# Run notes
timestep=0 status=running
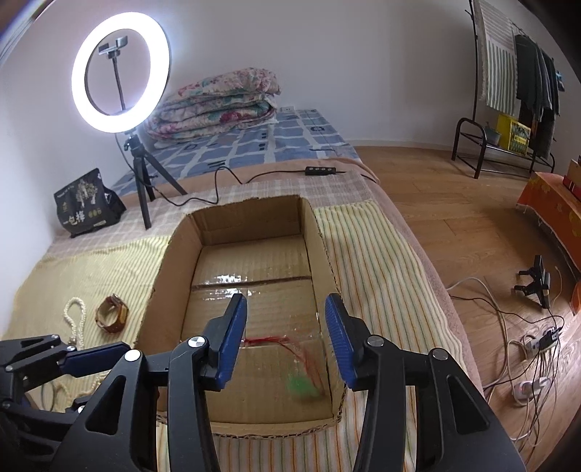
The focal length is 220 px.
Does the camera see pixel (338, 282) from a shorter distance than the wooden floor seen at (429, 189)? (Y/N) Y
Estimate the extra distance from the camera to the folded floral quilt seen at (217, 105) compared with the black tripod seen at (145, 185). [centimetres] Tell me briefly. Roughly 52.5 cm farther from the camera.
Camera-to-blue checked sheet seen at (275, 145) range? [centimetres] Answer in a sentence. The camera is 73.1 cm from the blue checked sheet seen at (275, 145).
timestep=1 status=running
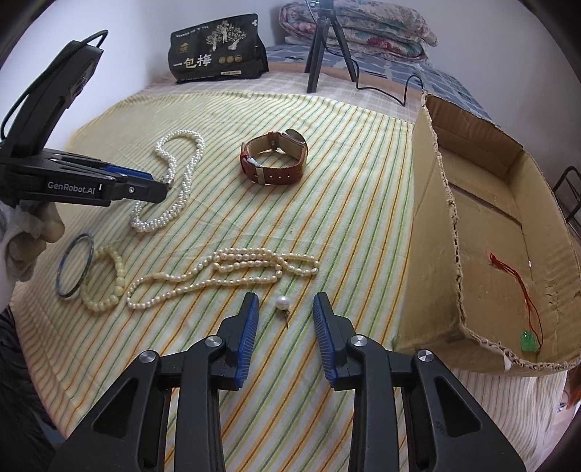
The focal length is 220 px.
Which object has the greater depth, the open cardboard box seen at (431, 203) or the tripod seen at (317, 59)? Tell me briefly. The tripod, by depth.
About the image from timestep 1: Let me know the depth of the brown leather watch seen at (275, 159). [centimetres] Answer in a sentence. The brown leather watch seen at (275, 159) sits about 19.5 cm away.
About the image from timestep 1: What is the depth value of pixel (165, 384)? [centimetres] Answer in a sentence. Pixel (165, 384) sits about 6.2 cm away.
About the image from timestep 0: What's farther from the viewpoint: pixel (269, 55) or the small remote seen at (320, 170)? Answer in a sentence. Pixel (269, 55) lies farther out.
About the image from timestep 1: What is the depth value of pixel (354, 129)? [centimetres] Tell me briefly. About 22.5 cm from the camera.
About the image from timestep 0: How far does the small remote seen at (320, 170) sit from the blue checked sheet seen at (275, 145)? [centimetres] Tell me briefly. About 33.4 cm.
